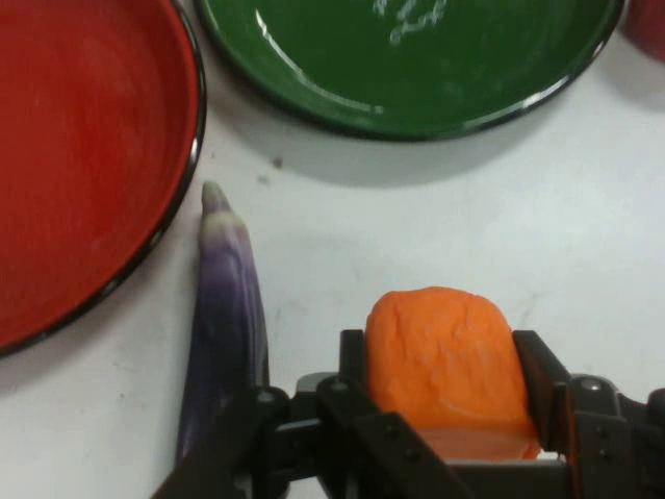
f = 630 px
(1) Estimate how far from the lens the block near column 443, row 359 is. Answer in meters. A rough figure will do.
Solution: Around 0.16 m.
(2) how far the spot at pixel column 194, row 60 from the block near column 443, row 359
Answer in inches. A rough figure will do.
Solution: Around 8 in.
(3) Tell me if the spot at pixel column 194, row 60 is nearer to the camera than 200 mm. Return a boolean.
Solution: False
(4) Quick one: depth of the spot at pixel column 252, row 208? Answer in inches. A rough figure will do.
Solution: Around 12 in.
